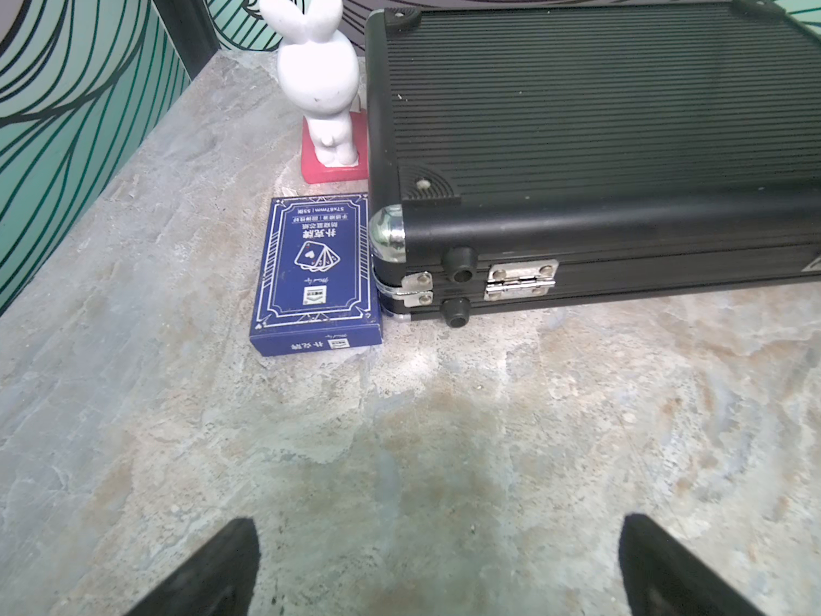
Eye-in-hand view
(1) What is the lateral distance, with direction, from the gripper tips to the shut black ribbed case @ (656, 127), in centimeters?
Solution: right 10.9 cm
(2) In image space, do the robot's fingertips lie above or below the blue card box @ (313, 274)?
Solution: below
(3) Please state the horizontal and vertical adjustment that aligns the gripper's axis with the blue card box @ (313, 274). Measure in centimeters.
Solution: left 6.5 cm; up 2.0 cm
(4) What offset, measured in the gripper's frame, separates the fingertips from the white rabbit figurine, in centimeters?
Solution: left 6.2 cm; up 10.6 cm; forward 16.6 cm
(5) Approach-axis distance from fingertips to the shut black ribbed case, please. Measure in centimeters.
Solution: 14.0 cm
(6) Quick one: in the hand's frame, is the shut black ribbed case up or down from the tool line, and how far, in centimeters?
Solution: up 8.5 cm
